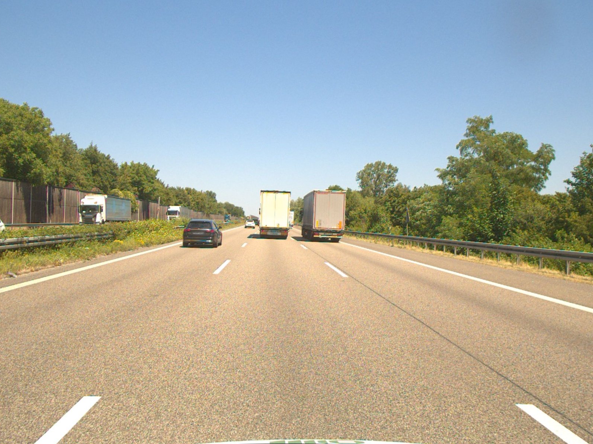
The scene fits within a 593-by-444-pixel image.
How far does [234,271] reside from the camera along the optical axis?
711 inches

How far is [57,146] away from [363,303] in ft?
231

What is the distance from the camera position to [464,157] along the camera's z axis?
4300 centimetres

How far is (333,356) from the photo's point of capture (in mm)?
6886

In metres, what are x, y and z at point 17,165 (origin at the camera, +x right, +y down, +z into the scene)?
(-31.24, -6.04, 66.32)

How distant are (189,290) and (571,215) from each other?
22.5 m

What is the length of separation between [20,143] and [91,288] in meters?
59.6

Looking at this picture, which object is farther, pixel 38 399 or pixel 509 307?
pixel 509 307

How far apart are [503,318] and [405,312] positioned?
1600mm

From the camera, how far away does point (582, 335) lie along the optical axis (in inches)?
333

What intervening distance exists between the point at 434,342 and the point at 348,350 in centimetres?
126

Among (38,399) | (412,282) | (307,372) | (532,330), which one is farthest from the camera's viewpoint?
(412,282)

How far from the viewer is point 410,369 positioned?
20.7 ft

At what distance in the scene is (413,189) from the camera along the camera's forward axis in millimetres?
64598

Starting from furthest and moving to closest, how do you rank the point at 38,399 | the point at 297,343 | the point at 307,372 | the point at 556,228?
the point at 556,228 → the point at 297,343 → the point at 307,372 → the point at 38,399

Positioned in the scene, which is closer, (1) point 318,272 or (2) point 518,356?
(2) point 518,356

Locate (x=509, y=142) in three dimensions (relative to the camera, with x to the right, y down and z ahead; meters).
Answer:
(16.11, -5.77, 45.54)

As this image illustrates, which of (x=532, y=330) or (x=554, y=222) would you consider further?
(x=554, y=222)

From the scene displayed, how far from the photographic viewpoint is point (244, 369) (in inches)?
242

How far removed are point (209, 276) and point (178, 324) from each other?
761cm

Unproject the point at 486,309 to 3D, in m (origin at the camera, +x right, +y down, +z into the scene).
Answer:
(3.43, 1.51, 10.91)

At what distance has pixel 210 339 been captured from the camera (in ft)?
25.6

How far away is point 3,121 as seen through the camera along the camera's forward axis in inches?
2597
